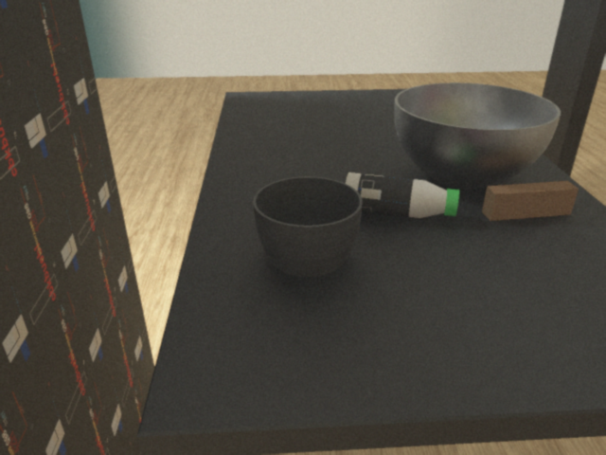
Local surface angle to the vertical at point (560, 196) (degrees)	0 deg
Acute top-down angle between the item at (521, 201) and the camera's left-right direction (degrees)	8 deg
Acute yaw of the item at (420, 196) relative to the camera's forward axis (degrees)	75 deg
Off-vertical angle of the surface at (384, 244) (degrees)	90 deg
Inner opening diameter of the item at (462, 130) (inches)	8 inches
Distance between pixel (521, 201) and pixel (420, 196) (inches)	5 inches
